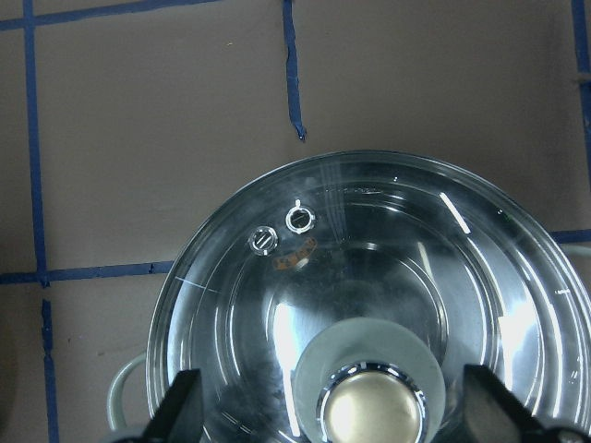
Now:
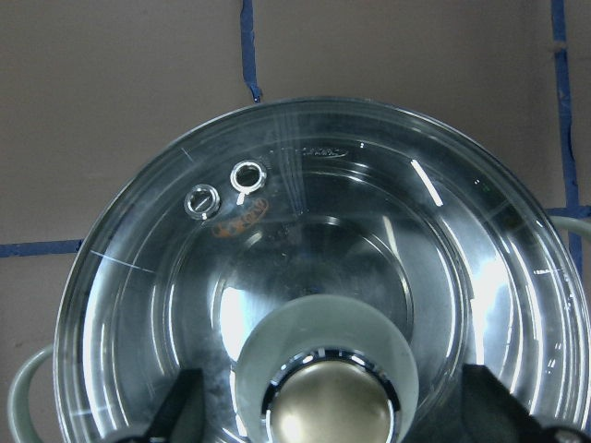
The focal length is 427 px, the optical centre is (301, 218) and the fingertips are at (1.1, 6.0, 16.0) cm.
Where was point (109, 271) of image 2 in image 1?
[187, 295]
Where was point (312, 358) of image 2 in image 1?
[355, 369]
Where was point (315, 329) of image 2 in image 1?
[358, 345]
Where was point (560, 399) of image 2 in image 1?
[579, 407]
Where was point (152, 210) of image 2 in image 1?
[221, 245]
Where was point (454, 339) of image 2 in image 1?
[486, 352]
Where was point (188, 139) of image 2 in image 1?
[250, 188]
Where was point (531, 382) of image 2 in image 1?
[554, 392]
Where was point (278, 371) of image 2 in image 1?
[329, 379]
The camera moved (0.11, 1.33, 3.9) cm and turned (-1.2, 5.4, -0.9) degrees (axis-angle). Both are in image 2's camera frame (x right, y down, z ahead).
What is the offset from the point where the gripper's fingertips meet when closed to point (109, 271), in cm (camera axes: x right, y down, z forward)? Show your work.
In image 1: (187, 295)
Lens distortion: small
Corrected for the turn = (187, 295) rotated by (1.2, -5.4, 0.9) degrees = (142, 286)
Shift in x = 142 − 109 = 33 px
Pixels from centre = 142 − 301 = -159 px
Depth = (focal length × move right − pixels from centre × move ahead) ÷ shift = (427 × 0.11 − (-159) × 3.9) ÷ 33 = (46.97 − (-620.1)) ÷ 33 = 667.07 ÷ 33 = 20.2 cm
Right of the camera = (x − centre x) × depth ÷ focal length = (109 − 301) × 20.2 ÷ 427 = -9.1 cm
Down from the camera = (y − centre y) × depth ÷ focal length = (271 − 218) × 20.2 ÷ 427 = 2.5 cm
From the fingertips = (right, down, depth) − fingertips = (-9.1, 2.5, 20.2) − (1.1, 6.0, 16.0) = (-10.2, -3.5, 4.2) cm
Is that point where the fingertips would close? no
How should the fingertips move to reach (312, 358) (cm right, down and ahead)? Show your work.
In image 1: (355, 369)
Lens distortion: small
Corrected for the turn = (355, 369) rotated by (1.2, -5.4, 0.9) degrees = (312, 358)
Shift in x = 312 − 312 = 0 px, too small to triangulate
Estimated depth ≈ 13.6 cm
Right of the camera = (x − centre x) × depth ÷ focal length = (312 − 301) × 13.6 ÷ 427 = 0.4 cm
Down from the camera = (y − centre y) × depth ÷ focal length = (358 − 218) × 13.6 ÷ 427 = 4.5 cm
From the fingertips = (right, down, depth) − fingertips = (0.4, 4.5, 13.6) − (1.1, 6.0, 16.0) = (-0.7, -1.5, -2.4) cm
Is that point where the fingertips would close? maybe
